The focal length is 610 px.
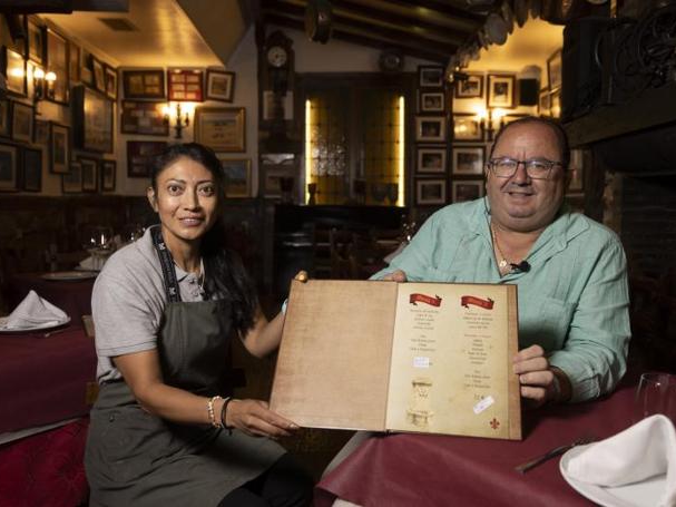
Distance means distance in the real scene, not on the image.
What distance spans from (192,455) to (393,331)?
0.88 metres

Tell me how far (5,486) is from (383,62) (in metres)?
8.27

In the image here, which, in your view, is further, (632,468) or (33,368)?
(33,368)

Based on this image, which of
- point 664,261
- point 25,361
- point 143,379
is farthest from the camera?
point 664,261

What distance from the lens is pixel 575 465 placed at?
110 cm

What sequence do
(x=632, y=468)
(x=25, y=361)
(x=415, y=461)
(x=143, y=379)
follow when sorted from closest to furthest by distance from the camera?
(x=632, y=468) < (x=415, y=461) < (x=143, y=379) < (x=25, y=361)

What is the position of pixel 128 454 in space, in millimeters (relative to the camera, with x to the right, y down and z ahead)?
(-615, 589, 1799)

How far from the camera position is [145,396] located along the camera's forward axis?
170cm

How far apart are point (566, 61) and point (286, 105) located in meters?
5.54

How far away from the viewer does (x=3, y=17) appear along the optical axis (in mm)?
5422

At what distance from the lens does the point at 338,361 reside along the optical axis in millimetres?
1380

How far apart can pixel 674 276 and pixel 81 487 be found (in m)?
3.60

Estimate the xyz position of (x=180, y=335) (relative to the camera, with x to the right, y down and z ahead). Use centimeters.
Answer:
(-49, 25, 189)

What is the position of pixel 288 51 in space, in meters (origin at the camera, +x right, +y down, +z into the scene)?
(-0.74, -3.06, 9.29)

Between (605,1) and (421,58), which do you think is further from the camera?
(421,58)

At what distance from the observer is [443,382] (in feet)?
4.30

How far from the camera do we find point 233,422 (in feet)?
5.10

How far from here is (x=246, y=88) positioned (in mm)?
9348

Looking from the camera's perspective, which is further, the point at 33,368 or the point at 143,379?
the point at 33,368

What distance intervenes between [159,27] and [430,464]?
6742mm

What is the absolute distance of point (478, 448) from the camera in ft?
4.08

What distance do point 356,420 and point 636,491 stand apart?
0.53 m

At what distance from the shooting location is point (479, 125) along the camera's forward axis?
377 inches
